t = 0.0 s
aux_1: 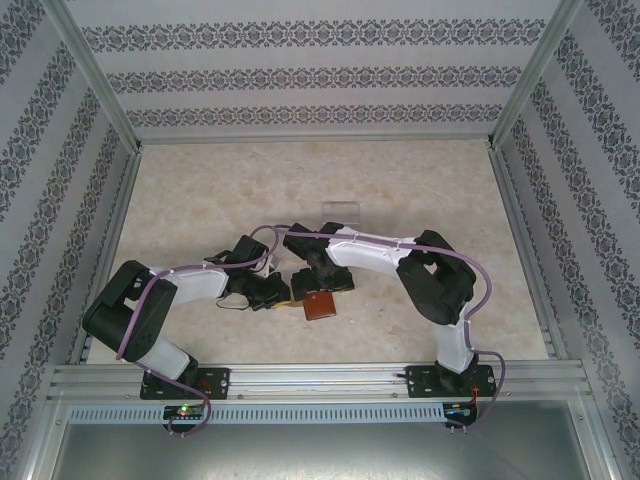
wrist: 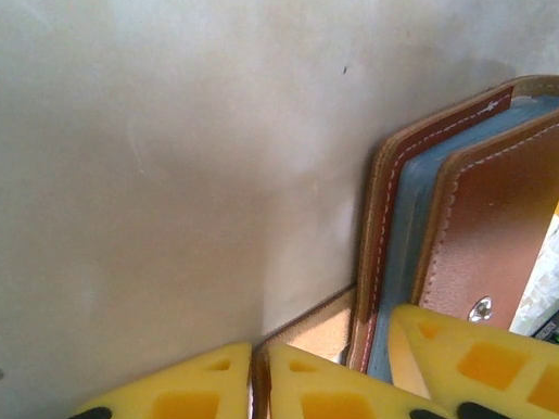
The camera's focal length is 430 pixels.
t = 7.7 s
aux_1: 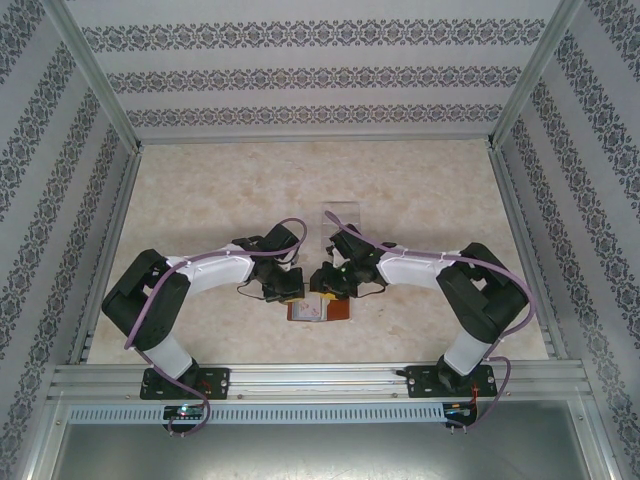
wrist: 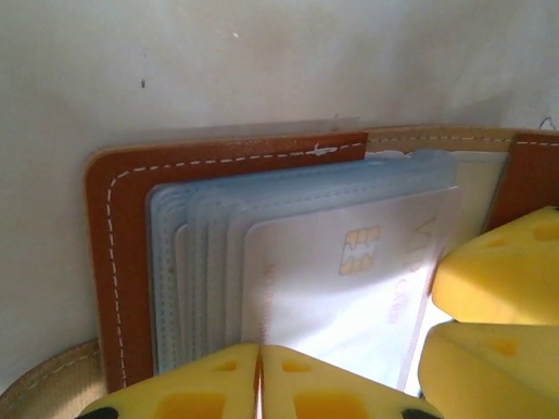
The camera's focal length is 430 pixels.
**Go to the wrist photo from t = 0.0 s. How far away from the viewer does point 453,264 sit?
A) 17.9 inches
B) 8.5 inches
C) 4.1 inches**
C

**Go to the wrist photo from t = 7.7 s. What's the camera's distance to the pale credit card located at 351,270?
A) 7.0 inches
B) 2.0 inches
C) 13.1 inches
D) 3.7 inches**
D

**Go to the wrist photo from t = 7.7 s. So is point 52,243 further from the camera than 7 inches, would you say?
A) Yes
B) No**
B

